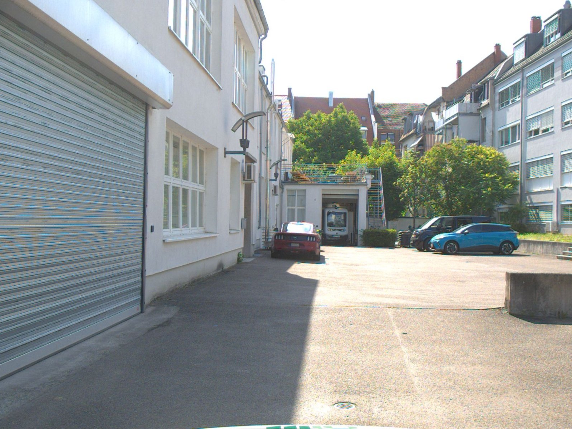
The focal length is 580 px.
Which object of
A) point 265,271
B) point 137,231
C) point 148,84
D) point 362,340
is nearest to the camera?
point 362,340

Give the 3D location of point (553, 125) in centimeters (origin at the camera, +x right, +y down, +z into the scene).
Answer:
(1794, -571, 3890)

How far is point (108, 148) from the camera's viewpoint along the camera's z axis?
25.0ft

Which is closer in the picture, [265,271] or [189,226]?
[189,226]

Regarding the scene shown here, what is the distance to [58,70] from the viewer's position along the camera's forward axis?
6181mm

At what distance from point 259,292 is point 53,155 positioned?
5.81 m

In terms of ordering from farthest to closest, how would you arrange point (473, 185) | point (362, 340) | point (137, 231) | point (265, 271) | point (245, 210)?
point (473, 185) → point (245, 210) → point (265, 271) → point (137, 231) → point (362, 340)

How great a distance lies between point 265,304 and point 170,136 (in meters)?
4.15

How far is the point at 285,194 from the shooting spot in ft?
127

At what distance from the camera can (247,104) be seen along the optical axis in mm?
21553

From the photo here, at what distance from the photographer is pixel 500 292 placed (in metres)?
11.8

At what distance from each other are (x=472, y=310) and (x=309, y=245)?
12.4 meters

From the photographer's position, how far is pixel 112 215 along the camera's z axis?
25.9 ft

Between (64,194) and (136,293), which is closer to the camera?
(64,194)

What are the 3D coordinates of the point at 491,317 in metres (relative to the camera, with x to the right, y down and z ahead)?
(3.09, 1.47, 8.73)

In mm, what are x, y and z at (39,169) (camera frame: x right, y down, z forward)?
(-2532, -443, 5893)

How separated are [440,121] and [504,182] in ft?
66.6

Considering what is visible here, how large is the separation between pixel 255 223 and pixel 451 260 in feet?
30.0

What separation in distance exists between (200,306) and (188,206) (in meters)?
4.43

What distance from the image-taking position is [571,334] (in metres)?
7.67

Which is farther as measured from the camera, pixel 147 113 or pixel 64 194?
pixel 147 113

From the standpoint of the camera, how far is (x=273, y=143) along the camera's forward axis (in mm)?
35375

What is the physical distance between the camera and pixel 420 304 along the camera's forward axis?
32.3 ft
